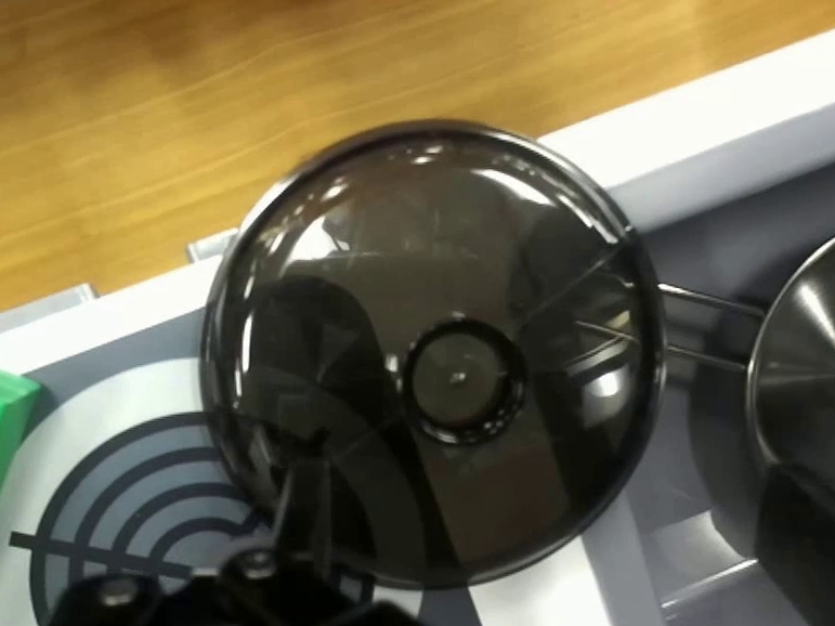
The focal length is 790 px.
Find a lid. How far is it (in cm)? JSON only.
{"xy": [436, 334], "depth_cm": 19.4}
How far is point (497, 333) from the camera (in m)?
0.195
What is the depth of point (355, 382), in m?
0.195
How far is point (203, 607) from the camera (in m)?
0.113
